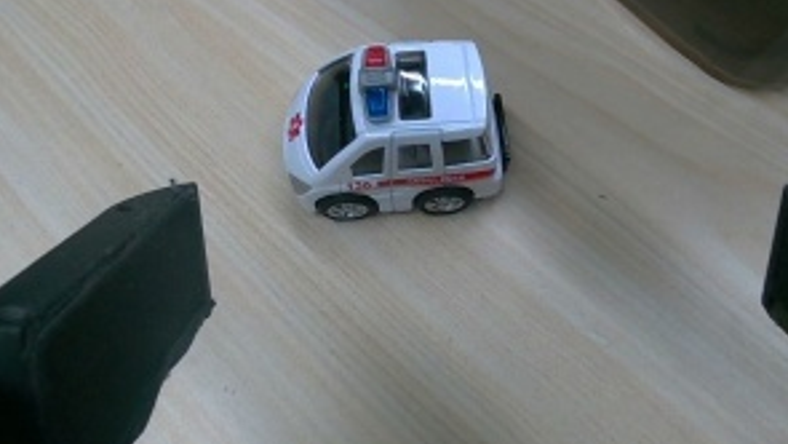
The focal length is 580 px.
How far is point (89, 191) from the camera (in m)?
0.178
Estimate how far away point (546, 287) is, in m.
0.166
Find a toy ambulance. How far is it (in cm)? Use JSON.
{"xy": [399, 129], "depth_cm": 14.5}
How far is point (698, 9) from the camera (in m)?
0.192
